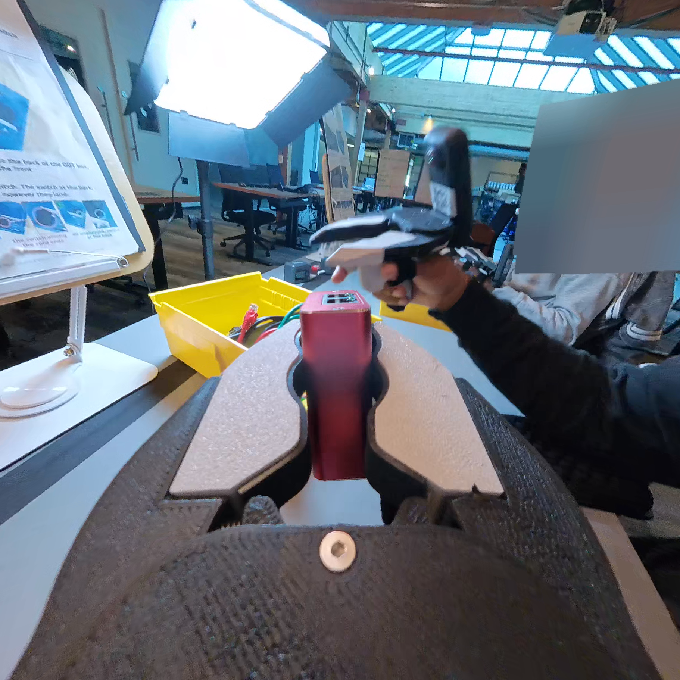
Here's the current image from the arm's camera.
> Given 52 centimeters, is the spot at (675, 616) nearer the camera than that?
yes
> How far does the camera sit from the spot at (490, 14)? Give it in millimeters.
3734 millimeters
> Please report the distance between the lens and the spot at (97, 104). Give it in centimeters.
398.8 centimeters
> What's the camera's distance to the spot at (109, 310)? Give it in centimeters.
202.7 centimeters
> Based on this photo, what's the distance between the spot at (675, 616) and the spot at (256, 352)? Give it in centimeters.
41.3 centimeters
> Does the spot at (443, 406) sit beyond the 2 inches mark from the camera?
yes
